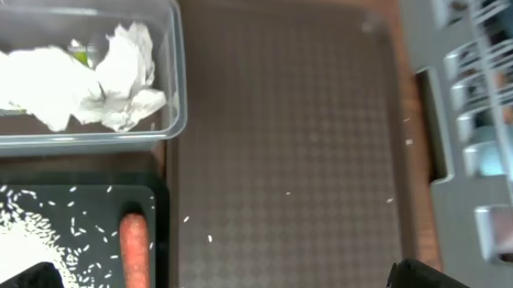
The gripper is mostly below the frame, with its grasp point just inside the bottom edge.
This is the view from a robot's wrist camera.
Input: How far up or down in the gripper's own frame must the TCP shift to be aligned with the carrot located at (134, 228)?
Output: 13.9 centimeters down
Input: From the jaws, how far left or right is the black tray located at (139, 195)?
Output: 8.6 centimeters to the left
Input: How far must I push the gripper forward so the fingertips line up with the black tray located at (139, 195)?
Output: approx. 24.0 centimeters
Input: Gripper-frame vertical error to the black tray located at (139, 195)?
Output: 12.8 centimeters down
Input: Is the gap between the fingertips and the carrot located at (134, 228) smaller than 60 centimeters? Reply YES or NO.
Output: YES
